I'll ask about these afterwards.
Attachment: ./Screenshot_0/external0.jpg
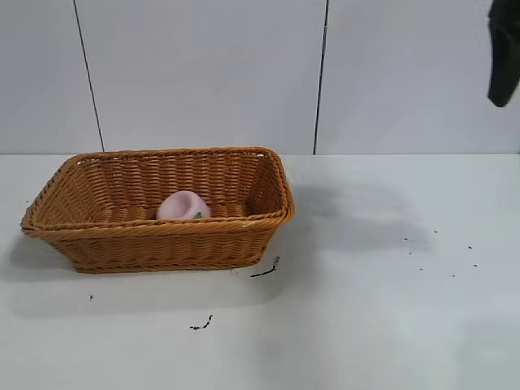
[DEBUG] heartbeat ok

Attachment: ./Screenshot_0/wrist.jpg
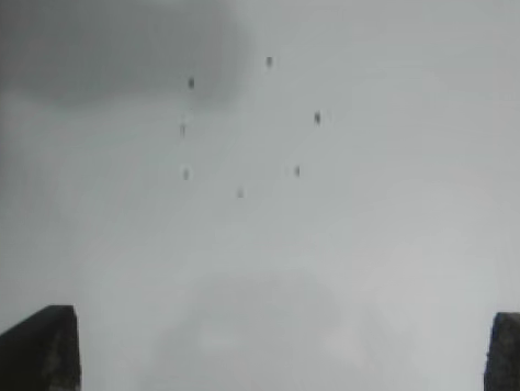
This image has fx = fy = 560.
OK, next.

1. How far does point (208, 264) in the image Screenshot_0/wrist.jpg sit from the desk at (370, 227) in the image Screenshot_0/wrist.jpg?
101 mm
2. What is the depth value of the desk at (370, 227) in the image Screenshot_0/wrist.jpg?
336 mm
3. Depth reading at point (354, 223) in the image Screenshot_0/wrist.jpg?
336 mm
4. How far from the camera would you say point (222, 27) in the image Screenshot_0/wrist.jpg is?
327 mm
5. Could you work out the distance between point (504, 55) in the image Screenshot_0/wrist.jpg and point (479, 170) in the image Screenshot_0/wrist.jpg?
67 mm
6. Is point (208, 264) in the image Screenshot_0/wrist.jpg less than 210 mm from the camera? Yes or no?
no
